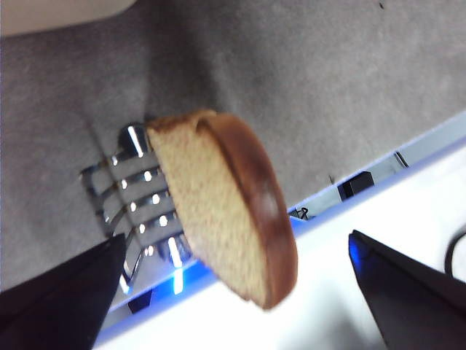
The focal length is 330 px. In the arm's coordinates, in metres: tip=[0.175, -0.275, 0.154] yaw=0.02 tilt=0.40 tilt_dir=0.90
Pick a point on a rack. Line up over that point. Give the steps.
Rack: pixel (124, 182)
Going straight down, the gripper lands at: (218, 223)
Error right in the picture ≈ -0.053 m
Error up in the picture ≈ 0.016 m
Picture right, in the arm's axes = (cos(yaw), sin(yaw)) = (cos(0.02), sin(0.02)) = (1.000, 0.020)
Picture up, in the arm's axes = (-sin(yaw), cos(yaw)) = (-0.020, 1.000)
Move = error right · picture right + error up · picture up = -0.053 · (1.000, 0.020) + 0.016 · (-0.020, 1.000) = (-0.053, 0.015) m
Target = tip + move = (0.175, -0.275) + (-0.053, 0.015) = (0.122, -0.260) m
Distance to move = √((-0.053)² + 0.015²) = 0.055 m
Lined up to begin with (within 0.02 m)? 0.055 ≥ 0.02, so no
